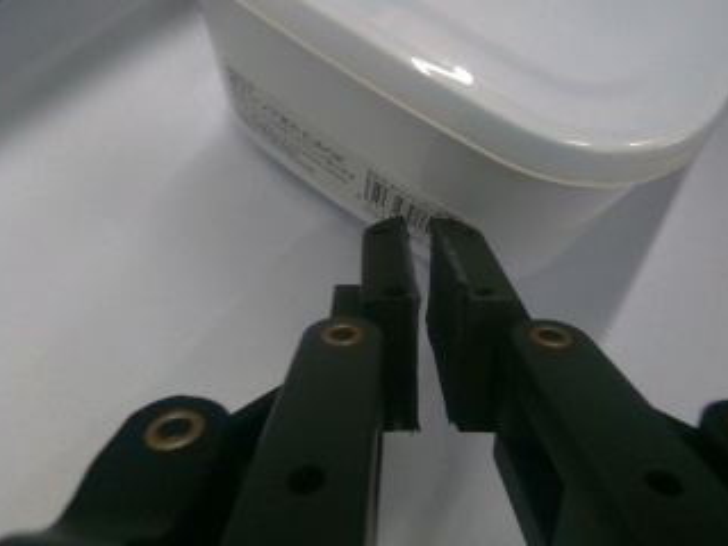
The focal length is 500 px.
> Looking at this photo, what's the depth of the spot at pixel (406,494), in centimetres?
10.9
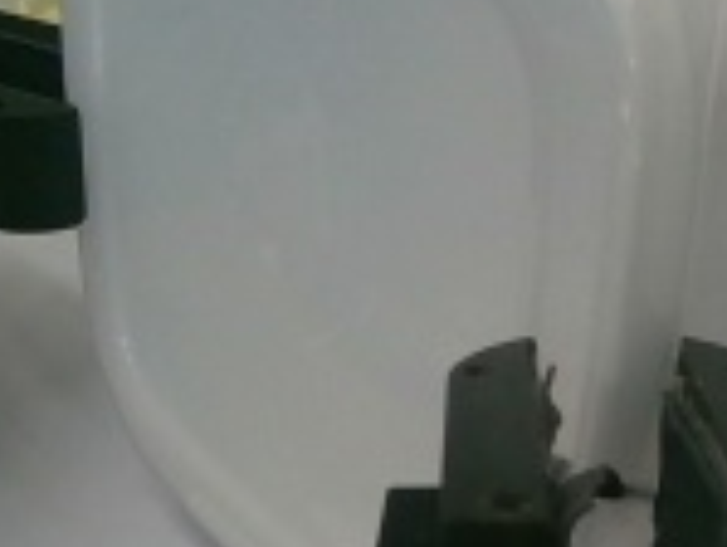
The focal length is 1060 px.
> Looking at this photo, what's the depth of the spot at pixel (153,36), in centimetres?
18.4
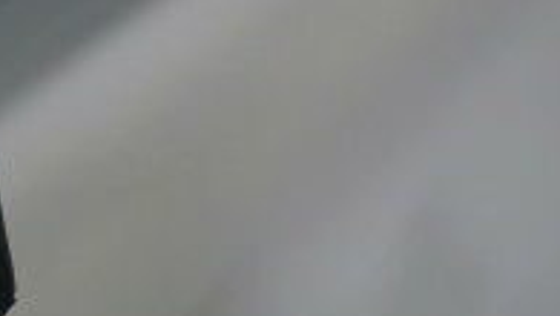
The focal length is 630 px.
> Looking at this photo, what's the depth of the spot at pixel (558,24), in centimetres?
18.9
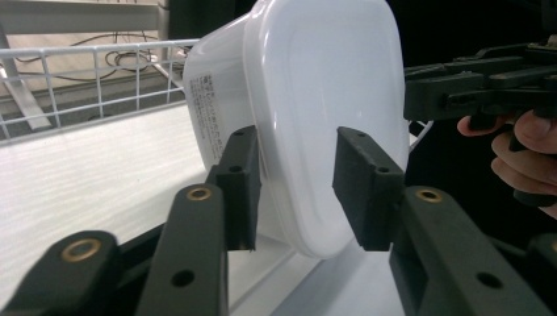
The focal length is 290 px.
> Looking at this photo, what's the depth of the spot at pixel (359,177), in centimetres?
9.4
